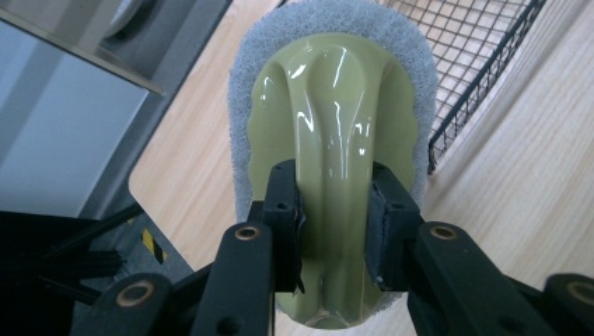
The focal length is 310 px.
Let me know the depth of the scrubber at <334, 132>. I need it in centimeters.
Approximately 8.6cm.

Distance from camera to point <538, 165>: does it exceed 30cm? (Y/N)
N

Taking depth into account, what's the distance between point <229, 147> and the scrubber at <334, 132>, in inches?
About 12.2in, straight-line.

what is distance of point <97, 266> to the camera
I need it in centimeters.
I'd estimate 129.0cm.

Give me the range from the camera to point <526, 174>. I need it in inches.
Around 9.3in.

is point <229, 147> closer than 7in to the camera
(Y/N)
N

